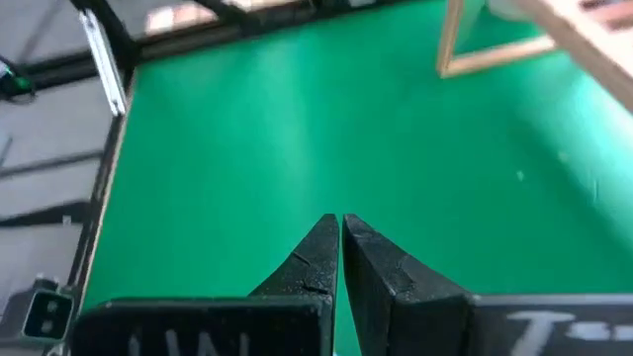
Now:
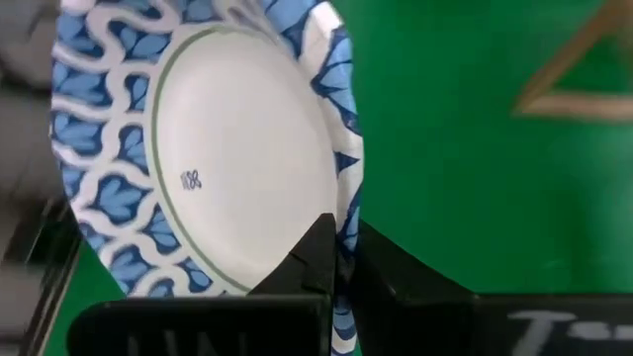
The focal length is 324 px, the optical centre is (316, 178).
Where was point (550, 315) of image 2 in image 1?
on the gripper
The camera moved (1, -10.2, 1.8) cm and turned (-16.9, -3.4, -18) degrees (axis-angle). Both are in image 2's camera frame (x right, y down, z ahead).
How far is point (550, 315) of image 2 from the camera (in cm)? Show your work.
In image 1: it moves with the camera, so can't triangulate
Depth ≈ 3.6 cm
